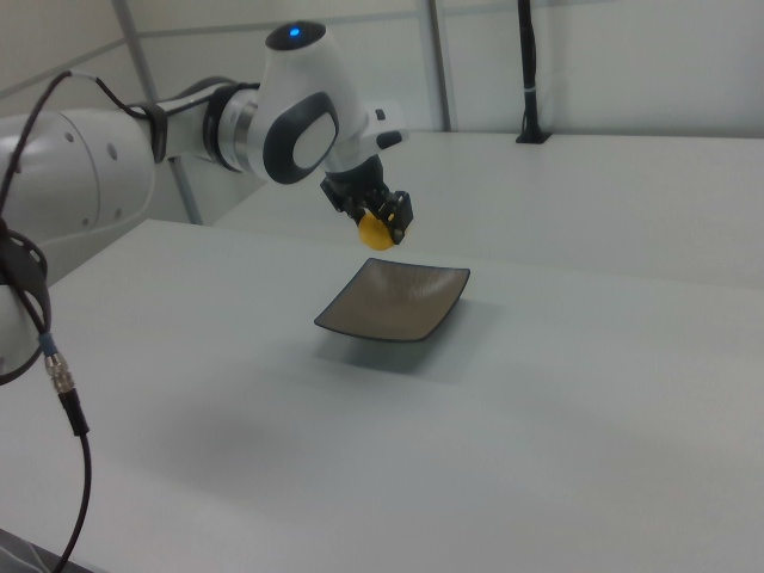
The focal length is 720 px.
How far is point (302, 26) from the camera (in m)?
0.821
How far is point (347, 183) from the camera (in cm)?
94.8
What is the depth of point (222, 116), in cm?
81.9
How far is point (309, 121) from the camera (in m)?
0.798
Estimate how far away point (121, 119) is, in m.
0.642
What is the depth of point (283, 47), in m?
0.795
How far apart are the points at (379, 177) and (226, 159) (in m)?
0.218
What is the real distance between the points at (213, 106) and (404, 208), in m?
0.295
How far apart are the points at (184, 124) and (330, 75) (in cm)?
17.4
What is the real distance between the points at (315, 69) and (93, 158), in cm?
28.6
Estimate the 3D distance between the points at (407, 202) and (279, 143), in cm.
25.3
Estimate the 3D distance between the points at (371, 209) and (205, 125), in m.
0.267
